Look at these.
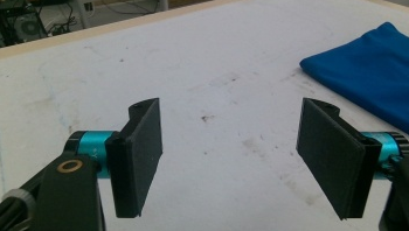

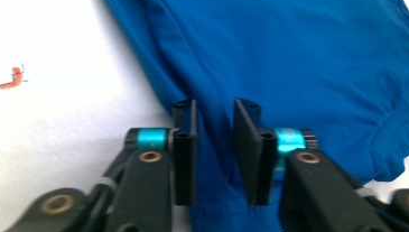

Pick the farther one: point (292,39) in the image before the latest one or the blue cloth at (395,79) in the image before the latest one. Point (292,39) in the image before the latest one.
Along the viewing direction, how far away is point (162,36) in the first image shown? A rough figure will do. 39 cm from the camera.
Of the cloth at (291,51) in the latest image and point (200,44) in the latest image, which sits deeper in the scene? The more distant is the cloth at (291,51) in the latest image.
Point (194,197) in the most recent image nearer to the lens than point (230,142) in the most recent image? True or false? True.
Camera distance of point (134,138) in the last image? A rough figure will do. 8 cm.
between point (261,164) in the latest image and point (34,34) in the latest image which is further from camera Point (34,34) in the latest image, by depth.
